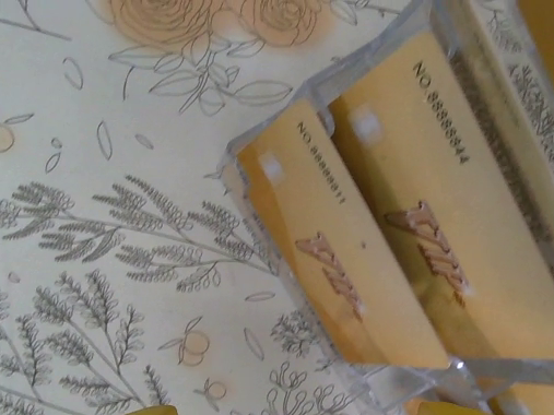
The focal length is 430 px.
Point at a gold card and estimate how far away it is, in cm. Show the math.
Location: (304, 196)
Edges: (266, 128), (396, 364)
Apparent size = sqrt((396 - 266)^2 + (364 - 128)^2) = 269 px
Physical size: about 8.4 cm
Depth = focal length * physical size / apparent size = 430 * 8.4 / 269 = 13.4 cm
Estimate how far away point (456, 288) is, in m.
0.119
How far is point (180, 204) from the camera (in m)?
0.156
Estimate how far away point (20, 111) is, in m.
0.146
